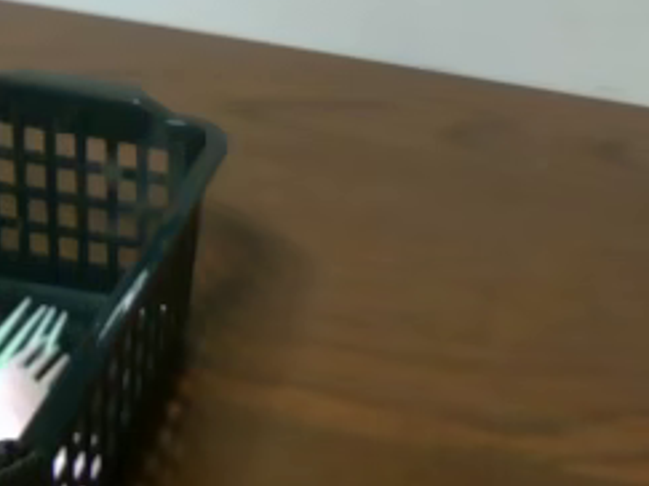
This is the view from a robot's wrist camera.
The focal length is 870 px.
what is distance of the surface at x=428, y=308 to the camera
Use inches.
15.4
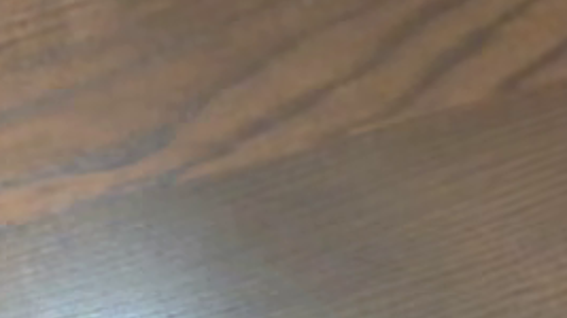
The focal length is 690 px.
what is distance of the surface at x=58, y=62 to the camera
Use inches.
11.5
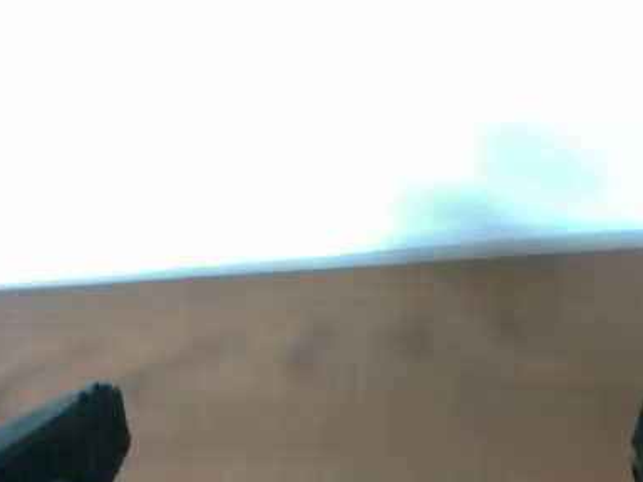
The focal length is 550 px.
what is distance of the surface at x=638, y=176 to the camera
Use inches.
15.6
